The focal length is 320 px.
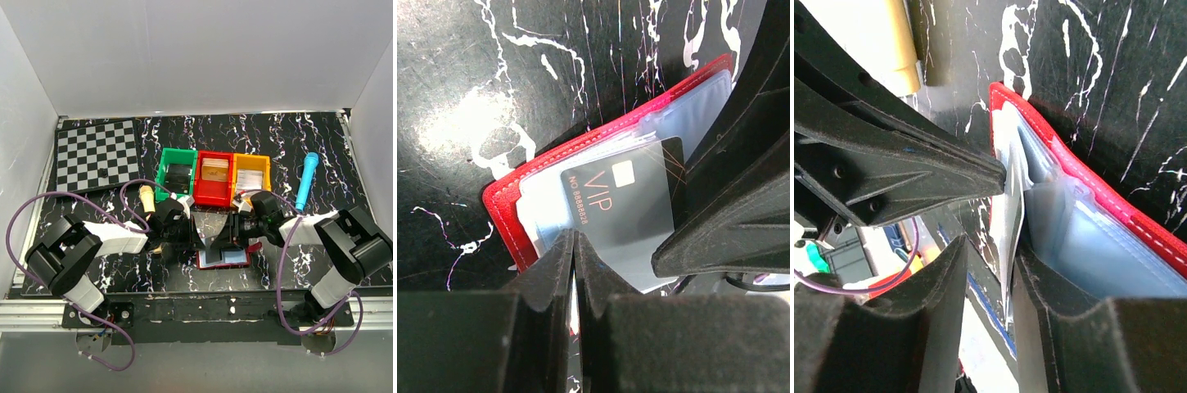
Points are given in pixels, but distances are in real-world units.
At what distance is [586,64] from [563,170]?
0.047 meters

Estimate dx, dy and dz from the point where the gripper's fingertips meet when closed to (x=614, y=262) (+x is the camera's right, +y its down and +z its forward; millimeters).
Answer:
(20, 13, 11)

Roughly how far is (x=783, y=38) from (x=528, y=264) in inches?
5.43

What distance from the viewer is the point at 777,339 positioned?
0.105 ft

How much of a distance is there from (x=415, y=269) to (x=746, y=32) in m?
0.240

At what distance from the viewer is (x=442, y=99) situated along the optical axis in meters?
0.102

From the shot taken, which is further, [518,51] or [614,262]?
[614,262]

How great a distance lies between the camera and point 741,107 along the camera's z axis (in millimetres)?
139

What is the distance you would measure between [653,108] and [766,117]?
0.048 meters

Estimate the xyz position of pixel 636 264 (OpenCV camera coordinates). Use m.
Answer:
(0.021, 0.034, 0.162)

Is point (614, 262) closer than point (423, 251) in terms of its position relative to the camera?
No

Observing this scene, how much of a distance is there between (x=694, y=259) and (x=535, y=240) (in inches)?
2.69

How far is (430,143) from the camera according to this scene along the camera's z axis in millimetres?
103

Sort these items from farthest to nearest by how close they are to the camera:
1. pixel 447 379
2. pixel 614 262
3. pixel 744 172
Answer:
pixel 614 262, pixel 744 172, pixel 447 379

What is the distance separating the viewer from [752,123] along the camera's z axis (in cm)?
13.8

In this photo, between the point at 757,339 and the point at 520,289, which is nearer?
the point at 757,339

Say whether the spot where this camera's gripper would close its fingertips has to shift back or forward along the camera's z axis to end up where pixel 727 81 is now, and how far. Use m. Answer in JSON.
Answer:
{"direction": "forward", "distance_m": 0.027}

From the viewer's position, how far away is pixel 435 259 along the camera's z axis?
0.117 metres

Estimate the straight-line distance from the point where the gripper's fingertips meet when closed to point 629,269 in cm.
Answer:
3.5

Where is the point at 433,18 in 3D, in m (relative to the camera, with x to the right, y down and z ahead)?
(-0.048, -0.053, 0.093)

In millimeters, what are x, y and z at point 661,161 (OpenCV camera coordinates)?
(30, -15, 143)

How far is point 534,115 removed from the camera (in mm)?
127

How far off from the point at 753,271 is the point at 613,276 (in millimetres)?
82

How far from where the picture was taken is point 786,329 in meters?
0.033

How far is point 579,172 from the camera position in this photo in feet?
0.446

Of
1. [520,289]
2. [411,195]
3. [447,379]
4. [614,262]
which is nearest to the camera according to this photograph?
[447,379]

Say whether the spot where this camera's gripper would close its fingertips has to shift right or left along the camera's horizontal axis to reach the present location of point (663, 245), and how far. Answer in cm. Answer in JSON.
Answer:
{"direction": "right", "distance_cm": 3.9}
